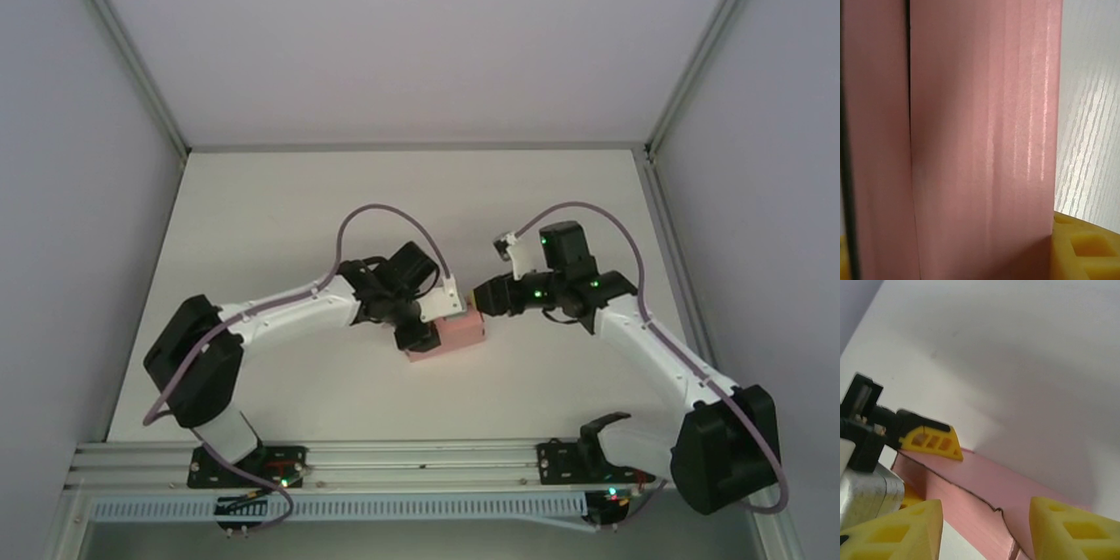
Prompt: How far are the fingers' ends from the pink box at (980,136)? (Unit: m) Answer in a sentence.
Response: From the end effector fingertips to the pink box at (980,136) it is 0.04 metres.

